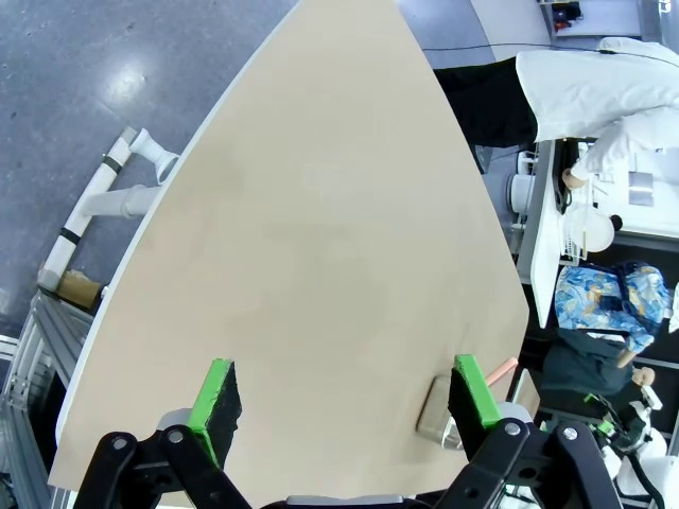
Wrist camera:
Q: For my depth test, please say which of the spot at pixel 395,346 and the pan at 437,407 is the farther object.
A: pan at 437,407
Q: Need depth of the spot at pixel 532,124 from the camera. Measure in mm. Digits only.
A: 1003
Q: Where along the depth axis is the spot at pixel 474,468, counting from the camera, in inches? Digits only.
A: 3.1
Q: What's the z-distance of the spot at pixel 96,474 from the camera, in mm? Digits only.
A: 71
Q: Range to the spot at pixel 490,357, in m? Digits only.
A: 0.875
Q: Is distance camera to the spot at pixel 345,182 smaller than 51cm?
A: yes
